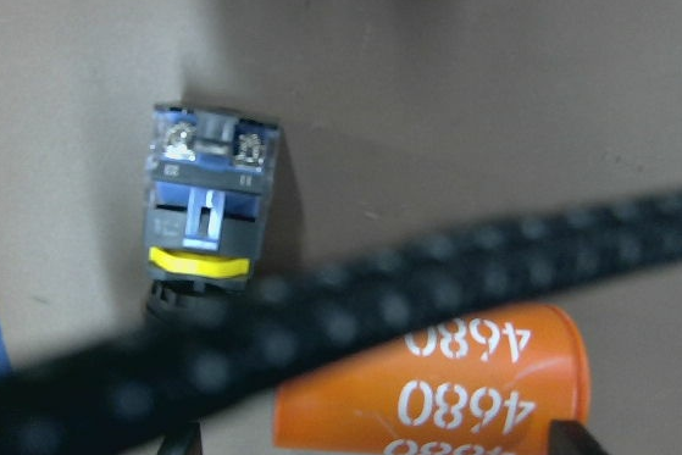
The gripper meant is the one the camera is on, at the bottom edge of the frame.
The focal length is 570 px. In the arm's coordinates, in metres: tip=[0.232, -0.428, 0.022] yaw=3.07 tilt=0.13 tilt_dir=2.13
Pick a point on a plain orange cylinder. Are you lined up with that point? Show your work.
Plain orange cylinder: at (473, 388)
Spot straight below the gripper: (370, 435)
Offset right in the image ≈ 0.025 m
Offset up in the image ≈ 0.020 m
Image right, in the arm's axes = (cos(yaw), sin(yaw)) = (cos(3.07), sin(3.07)) = (-0.997, 0.072)
Image up, in the arm's axes = (-sin(yaw), cos(yaw)) = (-0.072, -0.997)
Move = offset right * image right + offset up * image up = 0.025 * (-0.997, 0.072) + 0.020 * (-0.072, -0.997) = (-0.026, -0.018) m
New position = tip + move = (0.232, -0.428) + (-0.026, -0.018) = (0.206, -0.446) m
Distance to move = sqrt((-0.026)^2 + (-0.018)^2) = 0.032 m
Lined up (within 0.02 m)? 0.032 >= 0.02, so no
